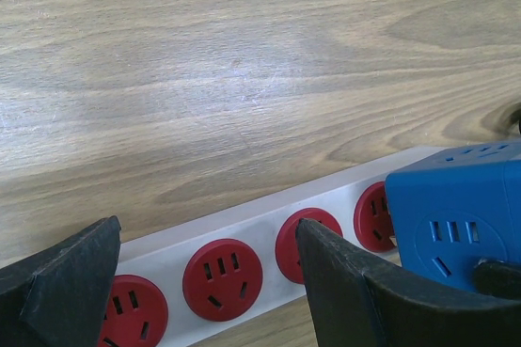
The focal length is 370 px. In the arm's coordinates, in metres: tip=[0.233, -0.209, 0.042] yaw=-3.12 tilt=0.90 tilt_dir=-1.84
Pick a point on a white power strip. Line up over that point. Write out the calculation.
White power strip: at (248, 238)
Where the gripper would land: (194, 219)
Offset right in the picture ≈ 0.021 m
Offset up in the picture ≈ -0.007 m
Picture right, in the arm's axes = (cos(yaw), sin(yaw)) = (cos(-3.12), sin(-3.12)) = (-1.000, -0.022)
Picture up, in the arm's axes = (-sin(yaw), cos(yaw)) = (0.022, -1.000)
Move = offset right * picture right + offset up * picture up = 0.021 * (-1.000, -0.022) + (-0.007) * (0.022, -1.000) = (-0.021, 0.007) m
Goal = tip + move = (0.233, -0.209) + (-0.021, 0.007) = (0.212, -0.202) m
Length of the move = sqrt((-0.021)^2 + 0.007^2) = 0.022 m
Lined up before the move (within 0.02 m)? 0.022 >= 0.02, so no
